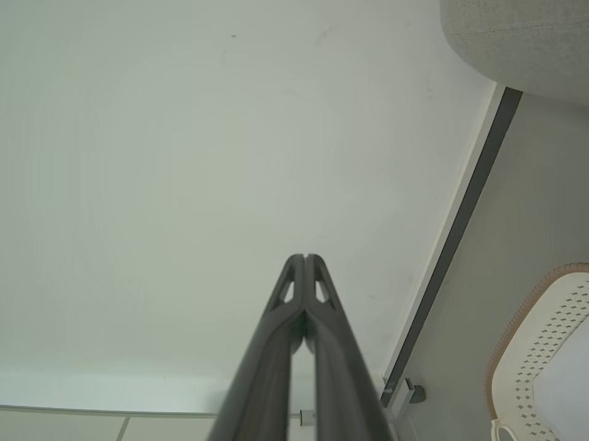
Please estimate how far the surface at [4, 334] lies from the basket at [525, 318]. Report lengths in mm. 1321 millimeters
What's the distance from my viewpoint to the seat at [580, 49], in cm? 19.2 centimeters
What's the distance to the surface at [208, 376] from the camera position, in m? 1.024 meters
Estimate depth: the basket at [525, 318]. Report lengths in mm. 406 millimeters
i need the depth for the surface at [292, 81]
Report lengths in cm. 60.0 centimeters
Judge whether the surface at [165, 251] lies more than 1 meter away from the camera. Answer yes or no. No
